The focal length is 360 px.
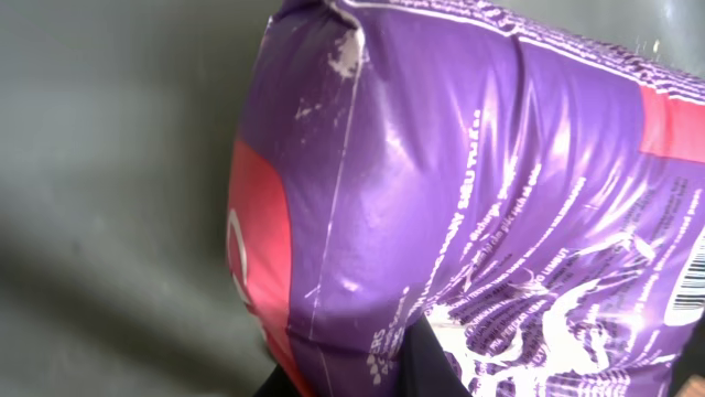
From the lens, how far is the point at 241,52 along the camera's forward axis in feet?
0.383

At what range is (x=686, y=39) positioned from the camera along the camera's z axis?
0.184m

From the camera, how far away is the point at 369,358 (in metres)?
0.067

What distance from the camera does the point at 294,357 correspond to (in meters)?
0.061

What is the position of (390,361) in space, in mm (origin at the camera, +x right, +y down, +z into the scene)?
(7, 29, 65)

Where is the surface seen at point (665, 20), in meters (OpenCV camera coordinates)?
(0.156, -0.090, 0.178)

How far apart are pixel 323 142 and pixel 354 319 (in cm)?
2.9

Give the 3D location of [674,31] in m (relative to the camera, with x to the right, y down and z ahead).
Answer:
(0.163, -0.086, 0.181)

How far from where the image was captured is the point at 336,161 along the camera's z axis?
2.11 inches

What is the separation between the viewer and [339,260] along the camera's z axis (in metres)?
0.056

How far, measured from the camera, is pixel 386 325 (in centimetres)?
6.2

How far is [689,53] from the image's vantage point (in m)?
0.186

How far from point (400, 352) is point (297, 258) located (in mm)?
28

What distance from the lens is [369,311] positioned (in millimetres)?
60
